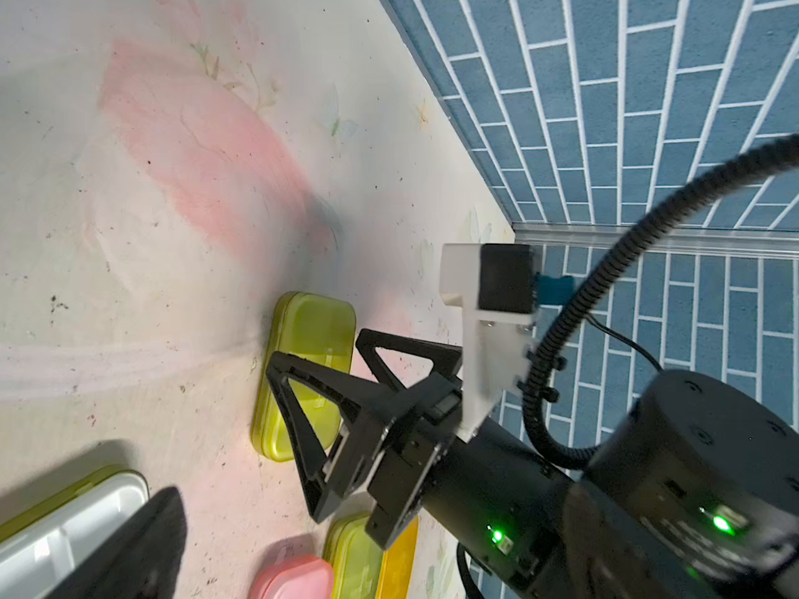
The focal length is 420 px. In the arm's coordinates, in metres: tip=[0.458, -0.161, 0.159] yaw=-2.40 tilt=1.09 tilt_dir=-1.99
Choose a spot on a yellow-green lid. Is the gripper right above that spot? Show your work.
Yellow-green lid: at (311, 331)
Where the gripper would land: (60, 369)
Gap right in the image ≈ 0.128 m
Gap up in the image ≈ -0.016 m, after correcting for the viewing angle (in raw pixels, the point is above the landing spot)
Image right, in the arm's axes = (cos(yaw), sin(yaw)) = (cos(-2.40), sin(-2.40)) = (-0.737, -0.675)
Image up, in the arm's axes = (-sin(yaw), cos(yaw)) = (0.675, -0.737)
Move = gap right × image right + gap up × image up = 0.128 × (-0.737, -0.675) + (-0.016) × (0.675, -0.737) = (-0.105, -0.075) m
New position = tip + move = (0.458, -0.161) + (-0.105, -0.075) = (0.353, -0.236) m
Length of the move = √((-0.105)² + (-0.075)²) = 0.129 m
Lined up (within 0.02 m)? 0.129 ≥ 0.02, so no
